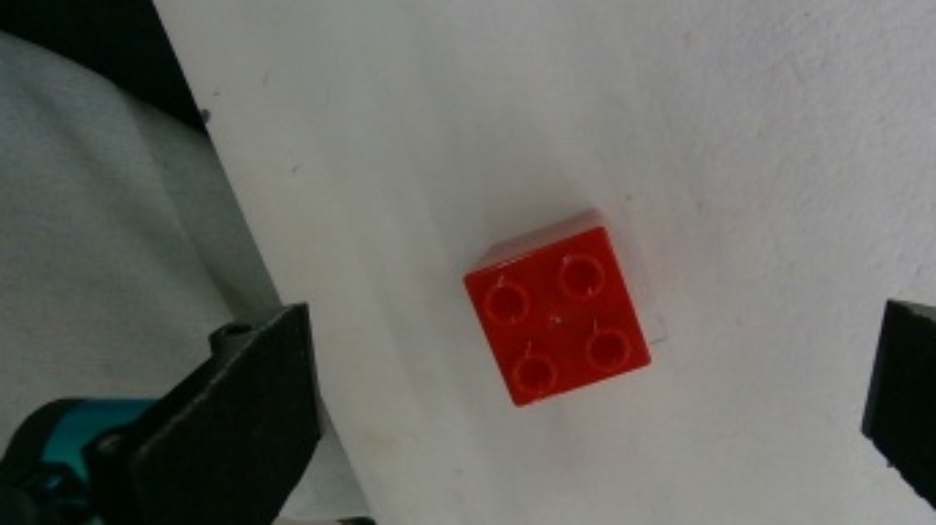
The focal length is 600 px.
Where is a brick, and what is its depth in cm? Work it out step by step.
Pixel: (559, 329)
Edges: (486, 336), (624, 286)
Size in the image = sqrt((624 - 486)^2 + (336 - 286)^2) = 147 px
Real size ≈ 3.1 cm
Depth = focal length * real size / size in the image = 600 * 3.1 / 147 = 12.7 cm
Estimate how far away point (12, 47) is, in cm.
21.6
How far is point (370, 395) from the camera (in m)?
0.171
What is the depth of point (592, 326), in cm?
12.4
